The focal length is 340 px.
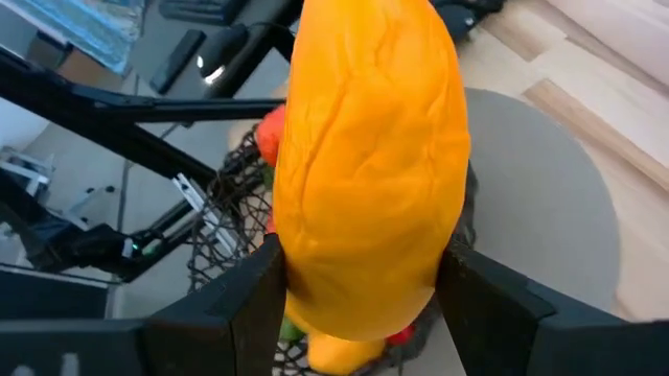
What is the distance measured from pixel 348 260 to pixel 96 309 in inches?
97.49

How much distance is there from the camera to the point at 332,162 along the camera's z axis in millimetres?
81

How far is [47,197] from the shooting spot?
267.9 centimetres

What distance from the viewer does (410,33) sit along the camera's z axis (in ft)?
0.256

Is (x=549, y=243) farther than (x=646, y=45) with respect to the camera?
No

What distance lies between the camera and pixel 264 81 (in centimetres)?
66.2

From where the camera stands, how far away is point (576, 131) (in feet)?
1.051

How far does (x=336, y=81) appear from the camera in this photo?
7.8cm

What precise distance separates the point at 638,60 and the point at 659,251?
18.6 centimetres

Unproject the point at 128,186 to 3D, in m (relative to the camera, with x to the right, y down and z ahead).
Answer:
(-1.644, -0.032, 2.731)

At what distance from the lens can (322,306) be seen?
0.101 metres

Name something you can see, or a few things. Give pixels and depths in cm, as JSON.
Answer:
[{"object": "orange-yellow fruit", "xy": [365, 157], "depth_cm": 8.0}]

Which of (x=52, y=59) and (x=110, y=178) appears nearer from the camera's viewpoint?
(x=110, y=178)

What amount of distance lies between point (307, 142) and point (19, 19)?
203.45 inches

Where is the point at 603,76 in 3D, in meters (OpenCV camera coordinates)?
(0.268, -0.111, 0.328)

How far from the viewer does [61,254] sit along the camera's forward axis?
518 millimetres

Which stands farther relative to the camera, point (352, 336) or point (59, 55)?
point (59, 55)

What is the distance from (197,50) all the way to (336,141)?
2.471 ft
